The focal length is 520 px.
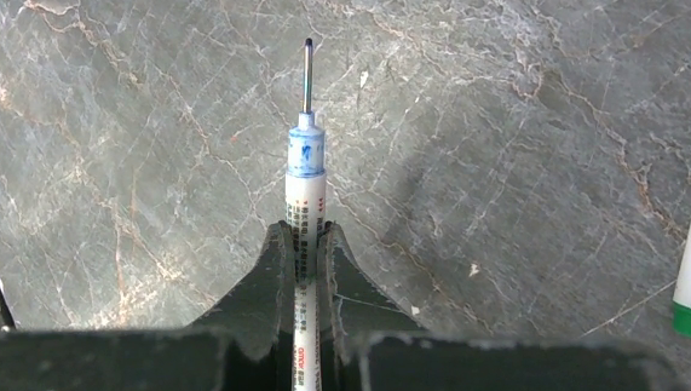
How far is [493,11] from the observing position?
161 mm

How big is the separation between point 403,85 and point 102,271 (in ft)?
0.531

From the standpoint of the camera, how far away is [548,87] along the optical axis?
15.6 centimetres

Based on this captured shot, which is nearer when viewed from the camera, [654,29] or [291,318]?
[291,318]

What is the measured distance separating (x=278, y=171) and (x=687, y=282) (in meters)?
0.129

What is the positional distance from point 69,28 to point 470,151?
0.643 ft

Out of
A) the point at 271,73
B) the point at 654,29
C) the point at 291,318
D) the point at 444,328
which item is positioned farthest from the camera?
the point at 271,73

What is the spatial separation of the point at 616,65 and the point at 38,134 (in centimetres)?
25.0

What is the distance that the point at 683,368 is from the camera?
0.147 metres

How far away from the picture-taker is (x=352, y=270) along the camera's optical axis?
10.9 centimetres

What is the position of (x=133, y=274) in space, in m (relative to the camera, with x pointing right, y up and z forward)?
(-0.094, -0.035, 0.228)

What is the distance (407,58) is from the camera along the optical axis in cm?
17.3

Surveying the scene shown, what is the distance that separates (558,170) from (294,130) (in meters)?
0.079

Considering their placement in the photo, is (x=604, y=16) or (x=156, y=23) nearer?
(x=604, y=16)

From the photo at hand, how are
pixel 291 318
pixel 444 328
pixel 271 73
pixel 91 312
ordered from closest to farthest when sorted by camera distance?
pixel 291 318, pixel 444 328, pixel 271 73, pixel 91 312

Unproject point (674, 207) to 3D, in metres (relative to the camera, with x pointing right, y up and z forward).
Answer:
(0.088, -0.003, 0.145)

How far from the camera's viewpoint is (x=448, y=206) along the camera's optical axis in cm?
17.0

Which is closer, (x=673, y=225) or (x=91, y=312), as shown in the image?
(x=673, y=225)

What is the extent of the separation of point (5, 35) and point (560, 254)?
0.279m

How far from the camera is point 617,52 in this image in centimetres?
14.8

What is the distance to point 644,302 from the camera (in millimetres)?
149

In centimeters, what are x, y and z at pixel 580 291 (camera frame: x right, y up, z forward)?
(6.8, -2.7, 15.6)

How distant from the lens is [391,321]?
0.083 m
